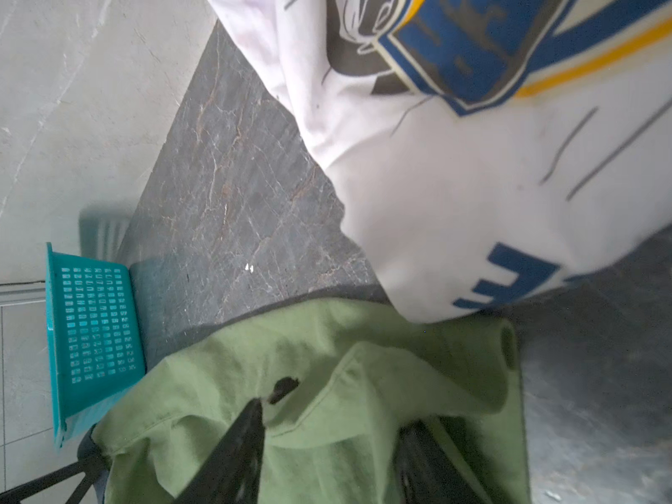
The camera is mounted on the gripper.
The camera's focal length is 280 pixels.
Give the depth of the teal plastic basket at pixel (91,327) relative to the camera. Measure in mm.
408 millimetres

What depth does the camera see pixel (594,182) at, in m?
0.067 metres

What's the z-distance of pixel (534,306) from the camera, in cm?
10.4 centimetres

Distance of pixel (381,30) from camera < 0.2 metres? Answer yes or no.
yes

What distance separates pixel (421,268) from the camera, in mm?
87 millimetres

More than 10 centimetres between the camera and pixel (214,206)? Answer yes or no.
yes

